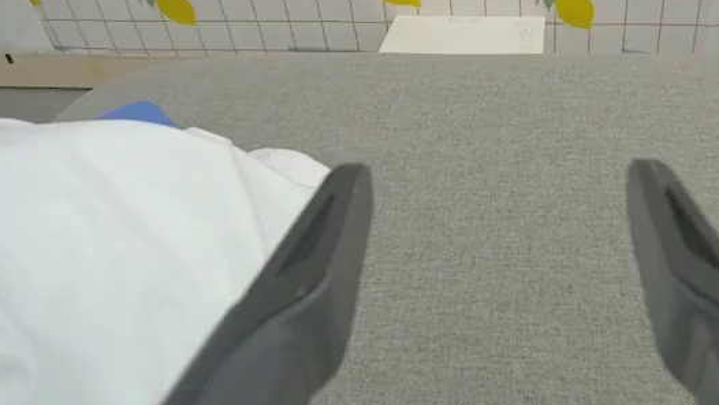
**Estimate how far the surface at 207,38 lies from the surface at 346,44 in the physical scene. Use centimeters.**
Just about 21.8 centimeters.

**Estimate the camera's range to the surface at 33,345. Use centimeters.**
About 20.6 centimeters.

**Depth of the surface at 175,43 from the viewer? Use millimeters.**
1085 millimeters.

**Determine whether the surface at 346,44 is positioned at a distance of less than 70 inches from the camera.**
Yes

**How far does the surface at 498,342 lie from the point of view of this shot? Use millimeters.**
About 253 millimeters.

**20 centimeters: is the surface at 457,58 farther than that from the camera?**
Yes

